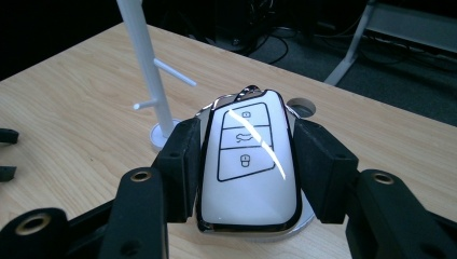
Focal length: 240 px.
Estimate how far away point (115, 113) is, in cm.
40.5
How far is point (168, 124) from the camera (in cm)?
33.1
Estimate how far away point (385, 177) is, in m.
0.07
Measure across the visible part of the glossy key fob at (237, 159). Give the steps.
True size: about 3.7 cm
Edge pixels: (202, 159), (292, 159)
Apparent size = 292 - 202 = 90 px
